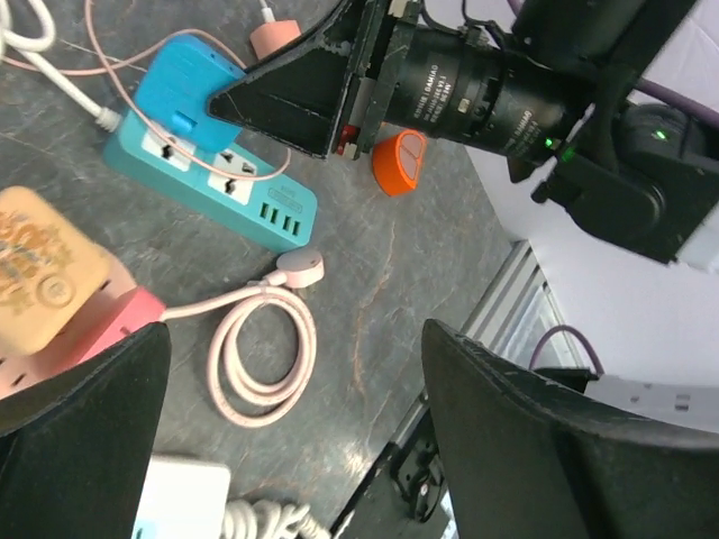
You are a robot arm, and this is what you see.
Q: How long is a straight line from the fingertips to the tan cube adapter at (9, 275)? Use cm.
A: 12.9 centimetres
